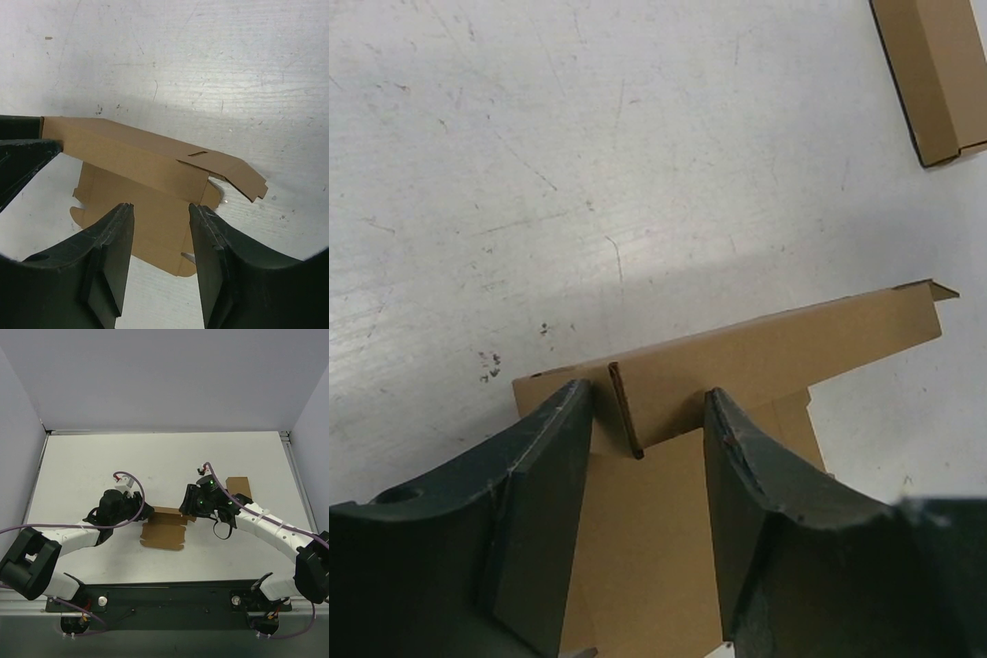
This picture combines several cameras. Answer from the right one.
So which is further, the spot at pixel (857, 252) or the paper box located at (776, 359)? The spot at pixel (857, 252)
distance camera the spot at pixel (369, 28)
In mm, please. 192 mm
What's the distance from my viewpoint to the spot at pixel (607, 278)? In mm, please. 233 mm
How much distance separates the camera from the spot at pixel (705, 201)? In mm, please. 268 mm
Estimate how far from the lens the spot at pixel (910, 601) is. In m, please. 0.031 m
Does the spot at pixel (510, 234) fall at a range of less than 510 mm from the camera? Yes
